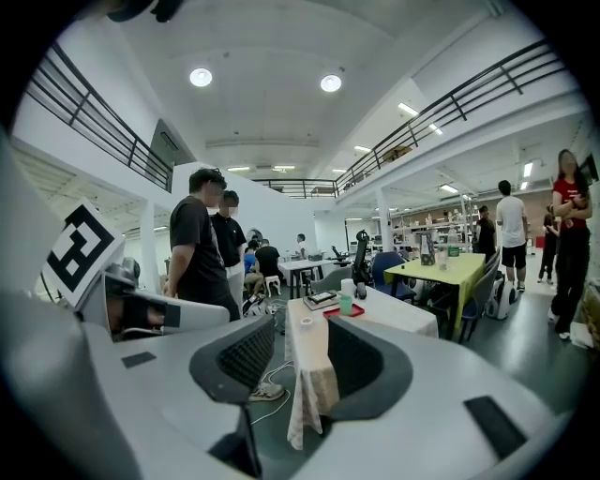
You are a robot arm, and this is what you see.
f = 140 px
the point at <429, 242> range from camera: 95 cm
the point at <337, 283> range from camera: 127 cm
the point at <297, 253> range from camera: 308 cm
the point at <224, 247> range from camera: 121 cm
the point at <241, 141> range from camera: 457 cm
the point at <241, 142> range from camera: 465 cm
